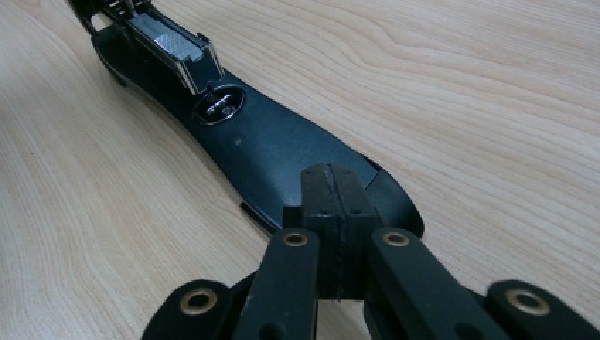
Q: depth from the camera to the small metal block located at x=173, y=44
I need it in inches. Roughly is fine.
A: It's about 5 in away.
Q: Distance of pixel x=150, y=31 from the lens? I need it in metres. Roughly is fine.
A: 0.15 m.
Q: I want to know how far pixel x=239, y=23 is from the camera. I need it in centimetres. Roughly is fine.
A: The depth is 22 cm.
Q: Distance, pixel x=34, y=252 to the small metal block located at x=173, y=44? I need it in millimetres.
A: roughly 114 mm
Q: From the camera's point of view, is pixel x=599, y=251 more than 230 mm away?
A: no
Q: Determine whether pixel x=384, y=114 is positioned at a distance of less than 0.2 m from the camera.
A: yes
